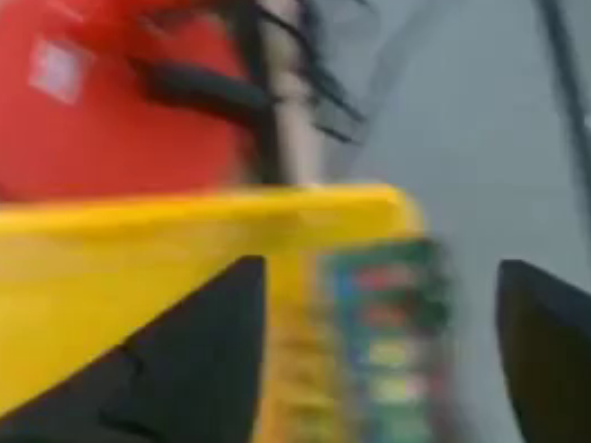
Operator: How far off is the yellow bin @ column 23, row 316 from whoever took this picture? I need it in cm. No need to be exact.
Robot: Roughly 23 centimetres.
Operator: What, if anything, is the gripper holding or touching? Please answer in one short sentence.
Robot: The gripper does not appear to be gripping anything, although a blurry, multicoloured item is visible between its open fingers.
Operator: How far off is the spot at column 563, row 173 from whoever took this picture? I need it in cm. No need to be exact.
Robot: Roughly 155 centimetres.
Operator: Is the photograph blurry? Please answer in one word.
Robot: Yes
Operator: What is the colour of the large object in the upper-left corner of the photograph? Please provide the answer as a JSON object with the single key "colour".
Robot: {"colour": "red"}
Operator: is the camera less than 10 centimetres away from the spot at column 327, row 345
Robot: No.
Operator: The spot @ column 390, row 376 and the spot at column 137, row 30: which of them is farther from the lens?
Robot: The spot at column 137, row 30.
